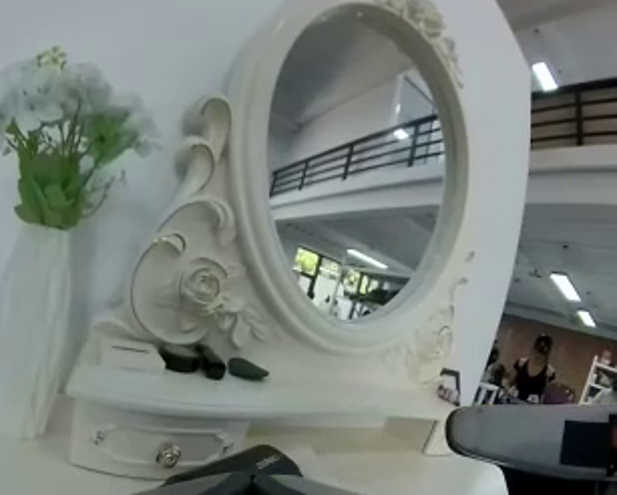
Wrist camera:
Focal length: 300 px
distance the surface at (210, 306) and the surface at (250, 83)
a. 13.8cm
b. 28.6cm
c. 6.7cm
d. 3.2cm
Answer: b. 28.6cm
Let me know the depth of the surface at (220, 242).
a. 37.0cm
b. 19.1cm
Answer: a. 37.0cm
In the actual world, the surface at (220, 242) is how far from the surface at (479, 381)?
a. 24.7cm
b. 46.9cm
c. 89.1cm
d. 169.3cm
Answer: c. 89.1cm
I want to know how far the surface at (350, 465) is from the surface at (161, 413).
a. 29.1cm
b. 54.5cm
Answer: a. 29.1cm
